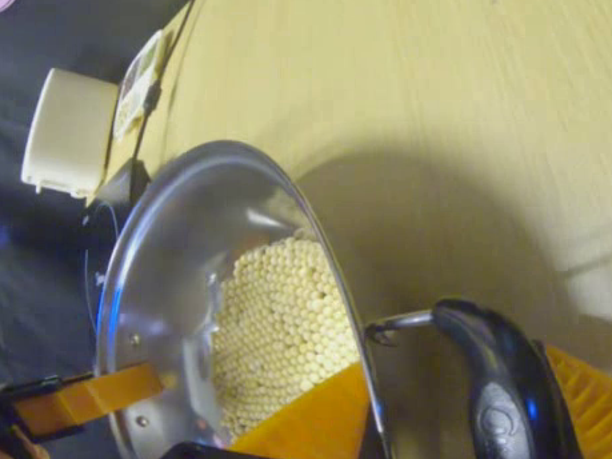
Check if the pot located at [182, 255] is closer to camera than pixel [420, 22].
no
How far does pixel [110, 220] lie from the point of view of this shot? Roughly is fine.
approximately 49 cm
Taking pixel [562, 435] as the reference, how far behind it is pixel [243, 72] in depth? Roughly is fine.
approximately 32 cm
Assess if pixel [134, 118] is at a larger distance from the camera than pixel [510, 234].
yes
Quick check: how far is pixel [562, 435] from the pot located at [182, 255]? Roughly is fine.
approximately 27 cm
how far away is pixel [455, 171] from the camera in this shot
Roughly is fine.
approximately 21 cm
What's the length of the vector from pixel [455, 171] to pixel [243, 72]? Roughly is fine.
approximately 28 cm
